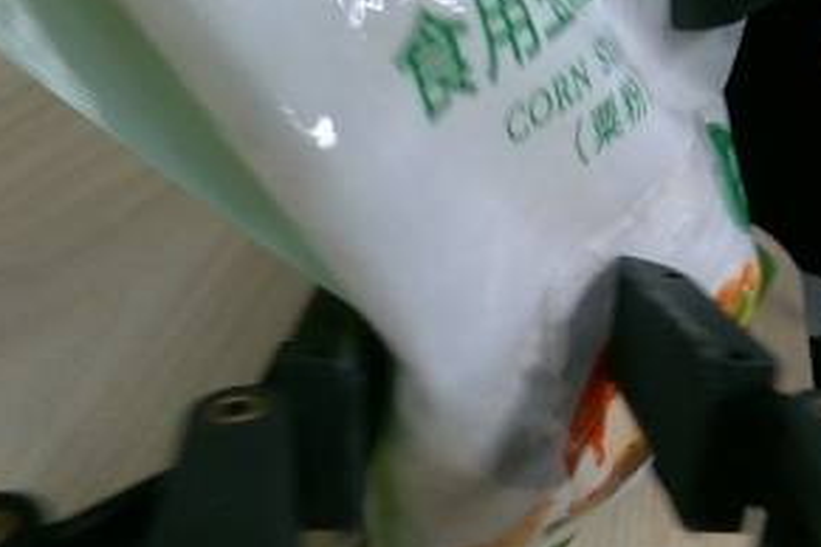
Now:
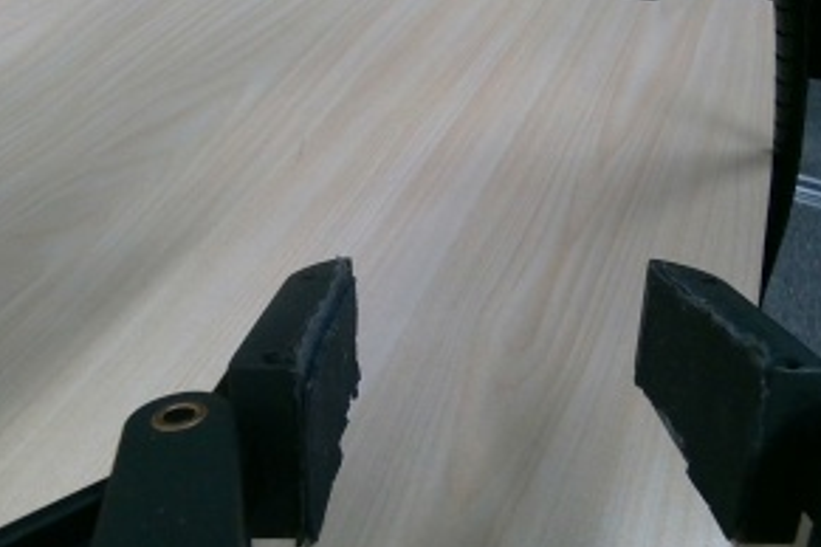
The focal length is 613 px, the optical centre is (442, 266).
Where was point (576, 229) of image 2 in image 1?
out of view
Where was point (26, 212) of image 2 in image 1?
out of view
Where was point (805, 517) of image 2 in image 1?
on the gripper
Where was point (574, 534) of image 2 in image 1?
out of view
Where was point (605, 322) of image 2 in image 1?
out of view
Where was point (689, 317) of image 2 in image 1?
on the gripper
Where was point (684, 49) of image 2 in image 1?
hidden
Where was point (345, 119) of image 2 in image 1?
hidden
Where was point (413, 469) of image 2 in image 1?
out of view
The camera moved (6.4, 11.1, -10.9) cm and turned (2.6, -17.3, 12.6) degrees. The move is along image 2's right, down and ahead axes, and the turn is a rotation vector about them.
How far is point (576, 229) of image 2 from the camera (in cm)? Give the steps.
Same point in image 1: out of view, so can't triangulate
Depth by eye ≈ 22.6 cm
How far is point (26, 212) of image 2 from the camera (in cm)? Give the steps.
Same point in image 1: out of view, so can't triangulate
Depth by eye ≈ 22.6 cm
